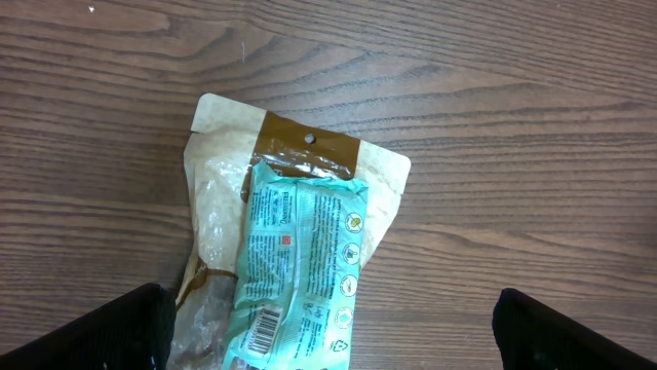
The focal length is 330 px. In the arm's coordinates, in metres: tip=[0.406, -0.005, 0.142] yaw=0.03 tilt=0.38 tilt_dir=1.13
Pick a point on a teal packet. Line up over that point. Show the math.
Teal packet: at (291, 325)
Spot straight below the gripper: (296, 220)
Error right in the image ≈ -0.004 m
Error up in the image ≈ -0.062 m
Image right, in the arm's axes = (cos(yaw), sin(yaw)) = (cos(0.03), sin(0.03)) = (1.000, 0.030)
Image up, in the arm's axes = (-sin(yaw), cos(yaw)) = (-0.030, 1.000)
Move = error right × image right + error up × image up = -0.004 × (1.000, 0.030) + (-0.062) × (-0.030, 1.000) = (-0.002, -0.062) m
New position = tip + move = (0.406, -0.005) + (-0.002, -0.062) = (0.404, -0.067) m
Length of the move = √((-0.002)² + (-0.062)²) = 0.062 m
Lined up before the move (within 0.02 m)? 0.062 ≥ 0.02, so no
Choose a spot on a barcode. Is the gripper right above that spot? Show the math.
Barcode: at (265, 325)
Spot straight below the gripper: (296, 220)
Error right in the image ≈ -0.020 m
Error up in the image ≈ -0.060 m
Image right, in the arm's axes = (cos(yaw), sin(yaw)) = (cos(0.03), sin(0.03)) = (1.000, 0.030)
Image up, in the arm's axes = (-sin(yaw), cos(yaw)) = (-0.030, 1.000)
Move = error right × image right + error up × image up = -0.020 × (1.000, 0.030) + (-0.060) × (-0.030, 1.000) = (-0.018, -0.061) m
New position = tip + move = (0.406, -0.005) + (-0.018, -0.061) = (0.388, -0.066) m
Length of the move = √((-0.018)² + (-0.061)²) = 0.064 m
Lined up (within 0.02 m)? 0.064 ≥ 0.02, so no
